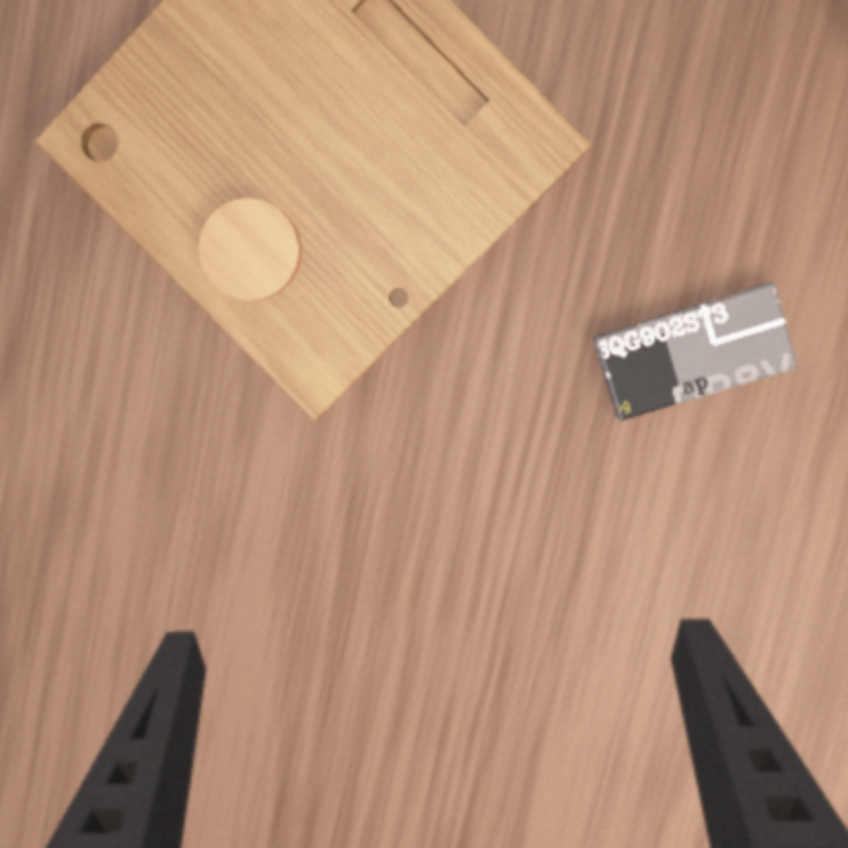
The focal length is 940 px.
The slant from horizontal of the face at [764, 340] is 0 degrees.
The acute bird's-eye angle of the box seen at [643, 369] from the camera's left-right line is 18 degrees.
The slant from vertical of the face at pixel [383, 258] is 90 degrees.
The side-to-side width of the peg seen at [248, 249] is 0.03 m.
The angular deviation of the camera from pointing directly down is 7 degrees.
